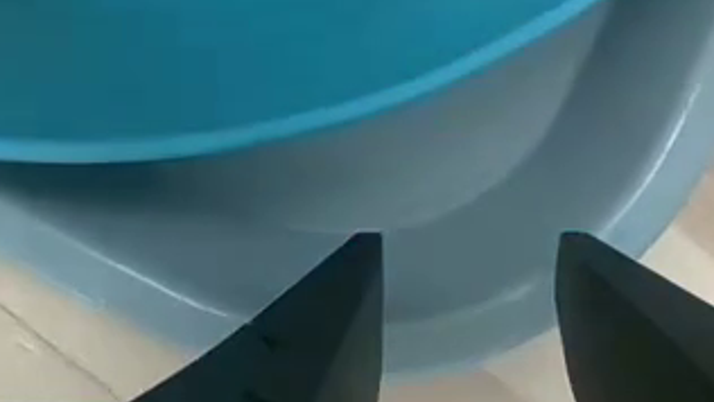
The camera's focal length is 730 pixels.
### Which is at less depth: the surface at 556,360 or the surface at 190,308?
the surface at 190,308

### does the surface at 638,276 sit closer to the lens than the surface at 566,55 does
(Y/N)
Y

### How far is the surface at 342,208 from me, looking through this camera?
~13.3 centimetres

